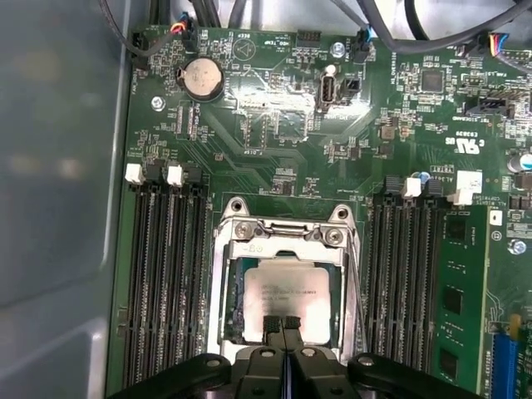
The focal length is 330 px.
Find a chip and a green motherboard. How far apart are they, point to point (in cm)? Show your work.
Chip: pixel (431, 78), depth ≈ 17.5 cm
Green motherboard: pixel (309, 122), depth ≈ 17.6 cm
Difference in the image plane ≈ 6.9 cm
Depth difference = 17.6 - 17.5 = 0.1 cm
Total distance = √(difference in the image plane² + depth difference²) = √(6.9² + 0.1²) = 6.9 cm
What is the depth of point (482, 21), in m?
0.19
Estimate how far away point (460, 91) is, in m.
0.17
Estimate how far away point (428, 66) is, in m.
0.18
